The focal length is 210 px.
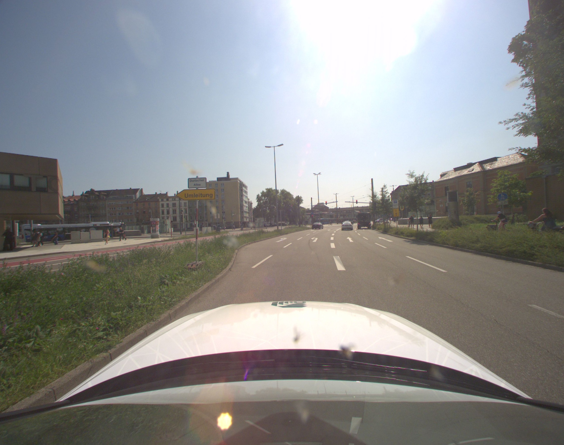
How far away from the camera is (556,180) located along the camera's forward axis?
5.84 meters

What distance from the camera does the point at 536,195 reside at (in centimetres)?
2145

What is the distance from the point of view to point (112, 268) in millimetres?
5655

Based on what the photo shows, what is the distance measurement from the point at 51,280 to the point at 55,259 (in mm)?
11235

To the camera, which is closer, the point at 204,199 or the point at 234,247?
the point at 204,199

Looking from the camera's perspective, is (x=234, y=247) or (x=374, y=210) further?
(x=374, y=210)

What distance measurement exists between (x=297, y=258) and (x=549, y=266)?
776 cm

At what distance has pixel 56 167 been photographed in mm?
18007

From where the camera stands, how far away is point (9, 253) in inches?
609

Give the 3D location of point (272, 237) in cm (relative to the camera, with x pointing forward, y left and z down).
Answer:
(2185, 138, 168)

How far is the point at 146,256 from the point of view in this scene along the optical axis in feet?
24.1

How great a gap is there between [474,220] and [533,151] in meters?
22.3

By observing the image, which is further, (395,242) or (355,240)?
(355,240)

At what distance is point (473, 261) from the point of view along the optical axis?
752 centimetres

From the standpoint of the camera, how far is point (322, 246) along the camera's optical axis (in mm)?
13629

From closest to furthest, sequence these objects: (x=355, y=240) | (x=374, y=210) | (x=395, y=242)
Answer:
(x=395, y=242) → (x=355, y=240) → (x=374, y=210)

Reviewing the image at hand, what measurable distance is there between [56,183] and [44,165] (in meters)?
1.56

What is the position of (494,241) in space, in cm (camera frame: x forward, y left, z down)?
(849, -839, 81)

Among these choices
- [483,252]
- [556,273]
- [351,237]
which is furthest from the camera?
[351,237]

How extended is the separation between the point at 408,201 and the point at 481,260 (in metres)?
9.98

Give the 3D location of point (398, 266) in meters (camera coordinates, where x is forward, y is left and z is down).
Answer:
(7.14, -3.80, 1.50)

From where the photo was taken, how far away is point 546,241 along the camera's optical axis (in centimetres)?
693

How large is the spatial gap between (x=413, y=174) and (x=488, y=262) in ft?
38.0
